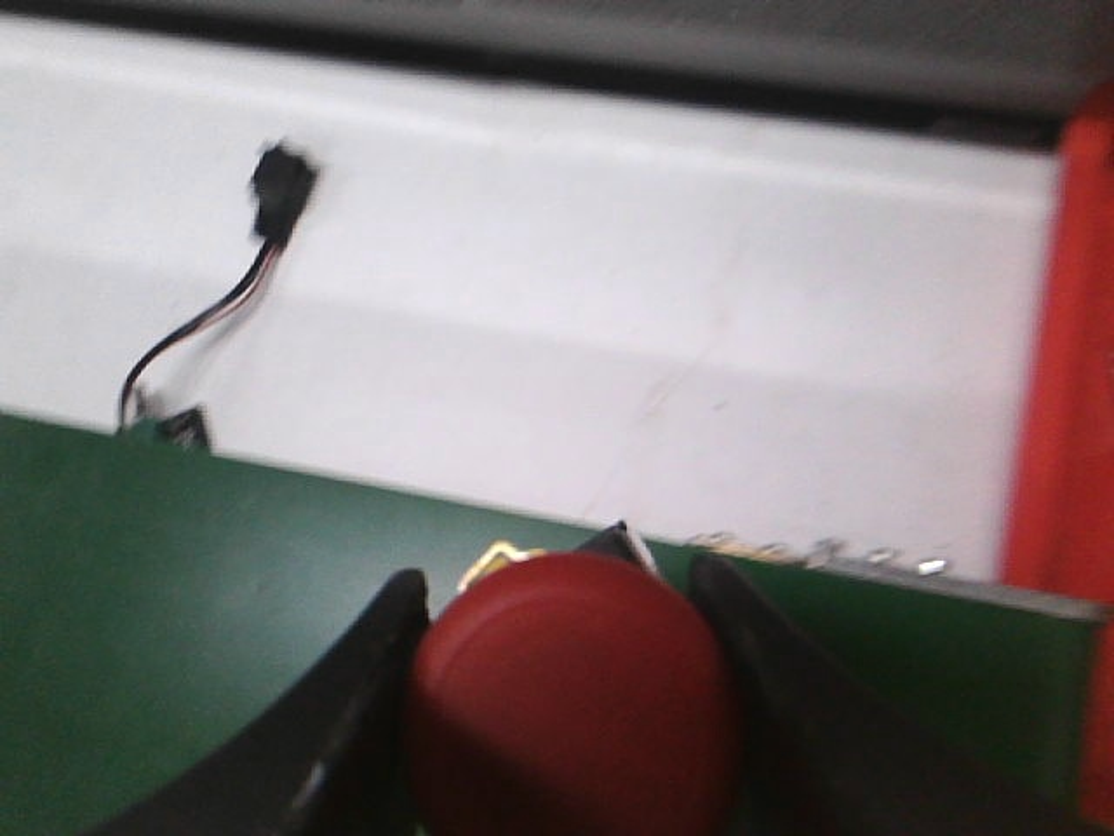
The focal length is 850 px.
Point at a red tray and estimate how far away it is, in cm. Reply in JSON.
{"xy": [1066, 401], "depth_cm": 29.7}
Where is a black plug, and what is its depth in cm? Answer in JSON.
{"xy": [263, 211], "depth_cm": 35.5}
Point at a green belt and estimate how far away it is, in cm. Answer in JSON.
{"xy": [157, 575], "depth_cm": 25.8}
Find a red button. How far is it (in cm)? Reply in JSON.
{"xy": [571, 692], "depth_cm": 8.4}
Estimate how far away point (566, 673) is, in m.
0.084
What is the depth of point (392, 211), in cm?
35.7
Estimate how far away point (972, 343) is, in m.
0.311
